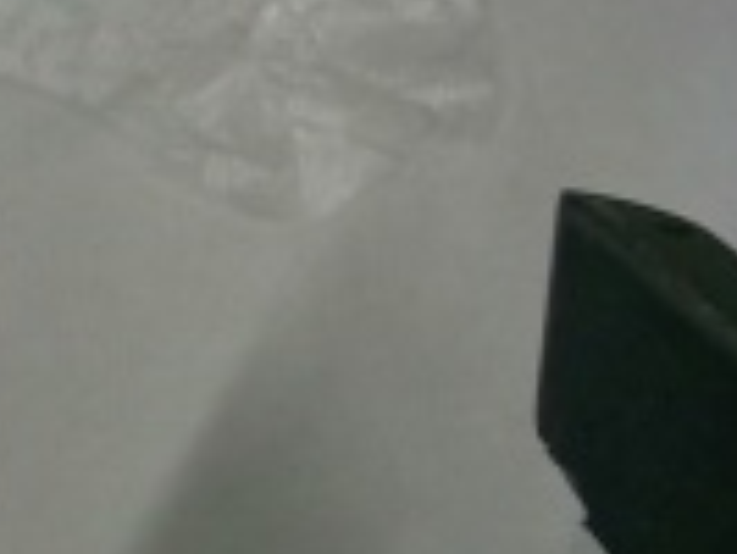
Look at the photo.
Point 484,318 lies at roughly 0.151 m from the camera.
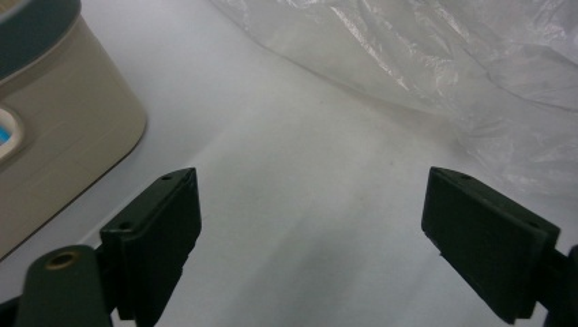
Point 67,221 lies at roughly 0.158 m from the camera.
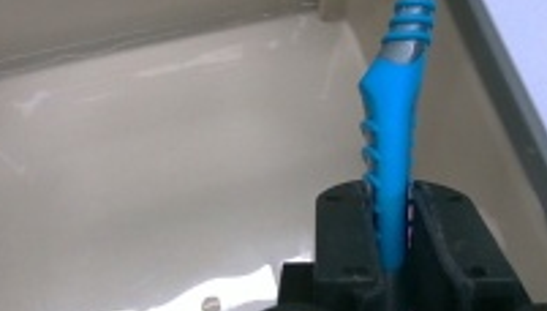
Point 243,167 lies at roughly 0.235 m from the camera.
